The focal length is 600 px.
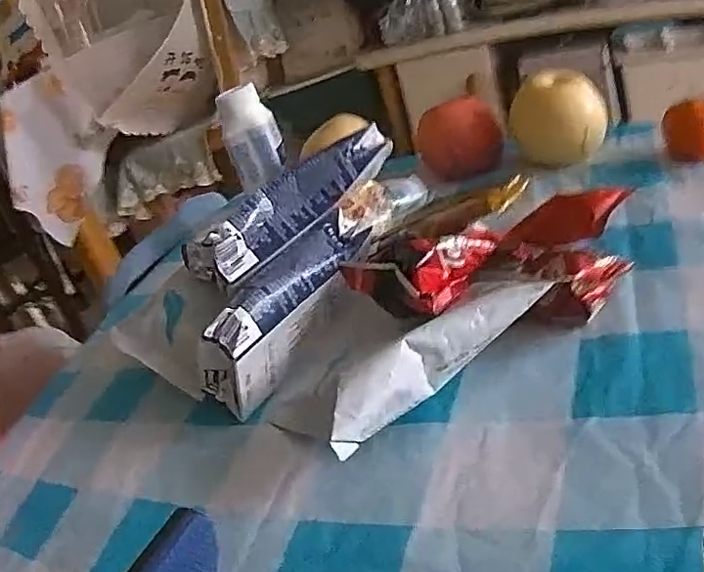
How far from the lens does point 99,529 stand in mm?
291

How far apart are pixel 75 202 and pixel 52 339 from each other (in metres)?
1.029

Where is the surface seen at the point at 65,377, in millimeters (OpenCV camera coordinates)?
(-250, 71, 473)

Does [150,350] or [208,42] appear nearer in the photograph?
[150,350]

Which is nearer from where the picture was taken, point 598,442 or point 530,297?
point 598,442

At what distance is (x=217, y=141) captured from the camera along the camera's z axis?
61.87 inches

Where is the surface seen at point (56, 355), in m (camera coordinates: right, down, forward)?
(-0.291, 0.059, 0.535)

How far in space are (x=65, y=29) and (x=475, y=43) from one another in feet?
3.372

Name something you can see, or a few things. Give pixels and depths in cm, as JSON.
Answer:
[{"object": "white bag", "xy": [430, 351], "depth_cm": 26.3}]

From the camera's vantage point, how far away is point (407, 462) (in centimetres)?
25.4

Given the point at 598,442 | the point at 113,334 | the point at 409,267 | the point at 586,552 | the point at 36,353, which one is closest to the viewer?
the point at 586,552

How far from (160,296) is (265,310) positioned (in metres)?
0.113

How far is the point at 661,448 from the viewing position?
0.206 metres

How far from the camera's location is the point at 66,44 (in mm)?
1302

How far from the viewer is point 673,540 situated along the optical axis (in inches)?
6.73

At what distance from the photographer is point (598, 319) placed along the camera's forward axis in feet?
0.943

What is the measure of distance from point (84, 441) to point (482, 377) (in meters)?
0.270

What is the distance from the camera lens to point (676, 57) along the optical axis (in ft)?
3.921
